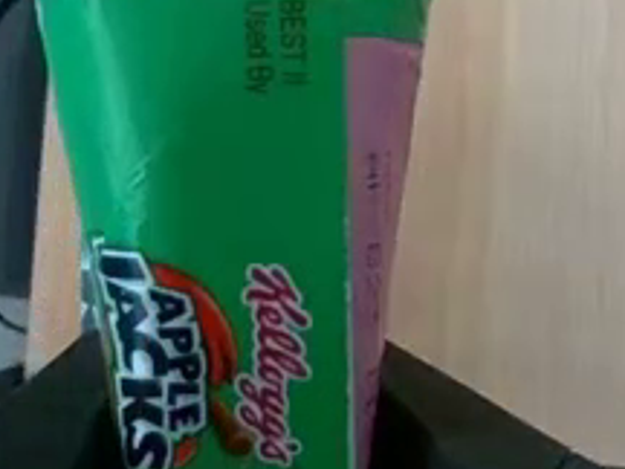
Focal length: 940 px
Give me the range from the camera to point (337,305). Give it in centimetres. approx. 7.6 cm
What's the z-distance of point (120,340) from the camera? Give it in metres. approx. 0.078 m
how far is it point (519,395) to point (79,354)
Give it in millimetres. approx. 145 mm
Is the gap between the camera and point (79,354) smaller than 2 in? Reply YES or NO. NO
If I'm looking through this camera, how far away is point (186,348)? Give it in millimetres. approx. 76 mm
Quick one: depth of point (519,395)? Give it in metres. approx. 0.220 m
